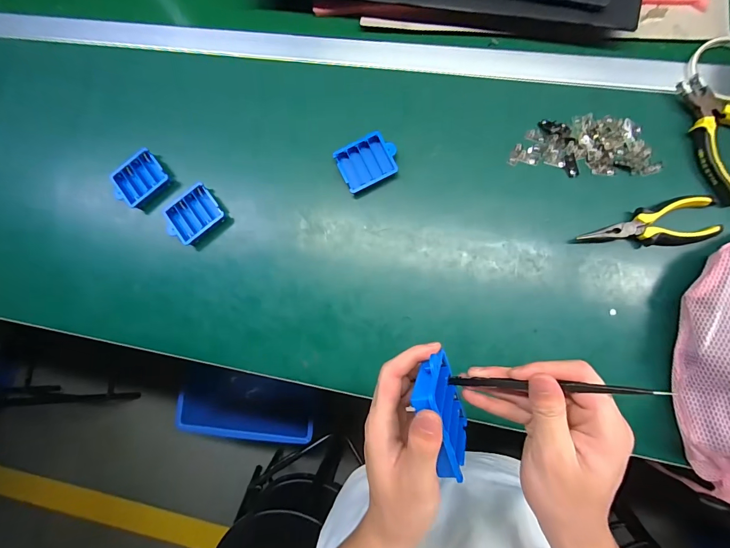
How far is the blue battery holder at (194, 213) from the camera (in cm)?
50.0
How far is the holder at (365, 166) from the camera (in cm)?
48.4
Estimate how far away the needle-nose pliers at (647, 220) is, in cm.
43.0
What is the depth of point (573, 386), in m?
0.23
